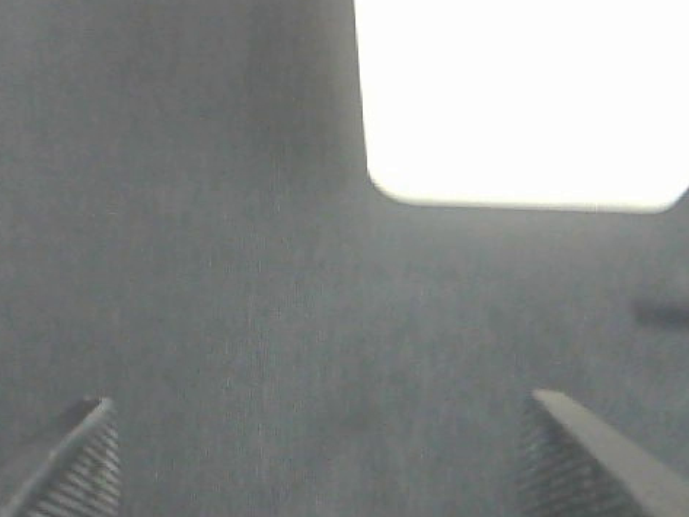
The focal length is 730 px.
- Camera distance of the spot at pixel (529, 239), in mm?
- I'd estimate 476 millimetres.
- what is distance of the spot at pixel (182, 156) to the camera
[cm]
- Maybe 49.2 centimetres.
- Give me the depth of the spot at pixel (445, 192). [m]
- Around 0.473 metres.
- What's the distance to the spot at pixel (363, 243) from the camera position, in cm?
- Around 46.1 centimetres.
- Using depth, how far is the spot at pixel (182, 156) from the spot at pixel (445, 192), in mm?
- Close to 178 millimetres.
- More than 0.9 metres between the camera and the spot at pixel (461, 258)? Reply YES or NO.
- NO
